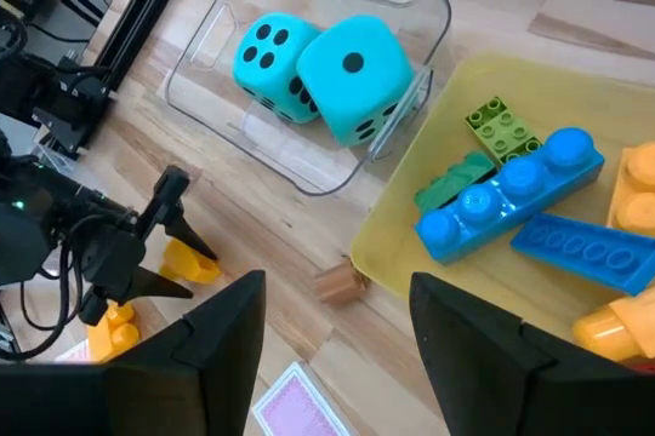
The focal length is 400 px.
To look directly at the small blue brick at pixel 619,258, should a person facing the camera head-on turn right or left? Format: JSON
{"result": "left"}
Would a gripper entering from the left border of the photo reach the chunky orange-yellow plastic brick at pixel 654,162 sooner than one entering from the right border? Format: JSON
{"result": "no"}
